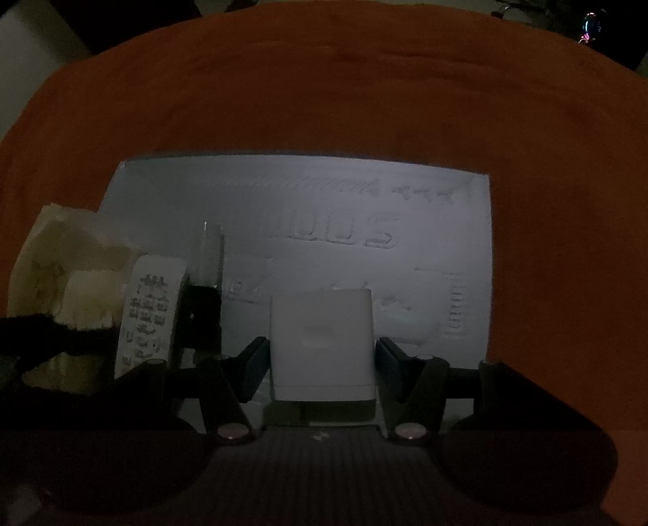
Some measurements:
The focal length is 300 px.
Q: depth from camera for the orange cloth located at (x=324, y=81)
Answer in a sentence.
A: I'd say 0.283 metres.
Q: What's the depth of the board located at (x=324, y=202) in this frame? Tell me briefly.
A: About 0.207 metres.
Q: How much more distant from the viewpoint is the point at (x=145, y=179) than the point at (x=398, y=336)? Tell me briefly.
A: by 0.066 metres
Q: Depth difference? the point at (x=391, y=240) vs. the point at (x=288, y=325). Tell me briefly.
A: Something like 0.064 metres.
